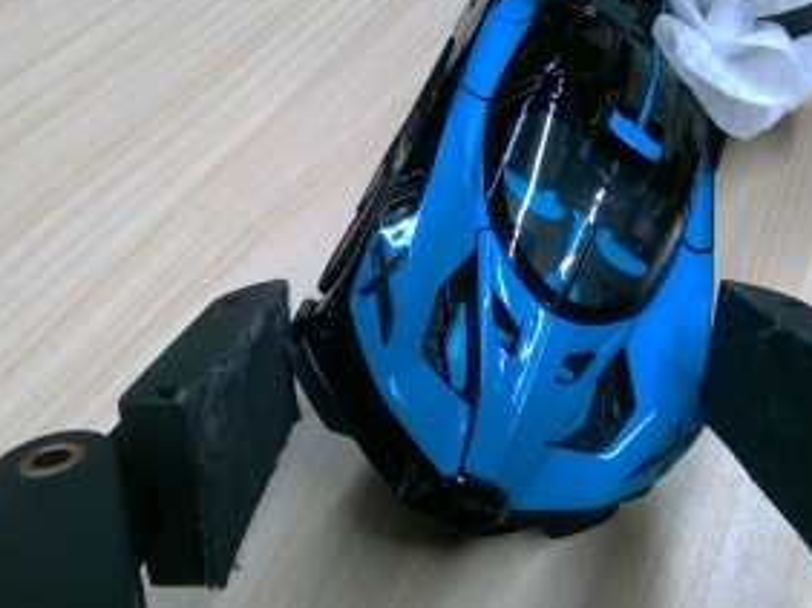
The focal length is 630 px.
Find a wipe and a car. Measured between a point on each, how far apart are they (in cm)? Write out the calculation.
Wipe: pixel (758, 73), depth ≈ 12.5 cm
Car: pixel (499, 341), depth ≈ 8.6 cm
Difference in the image plane ≈ 7.5 cm
Depth difference = 12.5 - 8.6 = 3.9 cm
Total distance = sqrt(difference in the image plane^2 + depth difference^2) = sqrt(7.5^2 + 3.9^2) = 8.5 cm
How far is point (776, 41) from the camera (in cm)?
12.7
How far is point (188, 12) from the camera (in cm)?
20.6
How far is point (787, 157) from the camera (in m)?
0.17
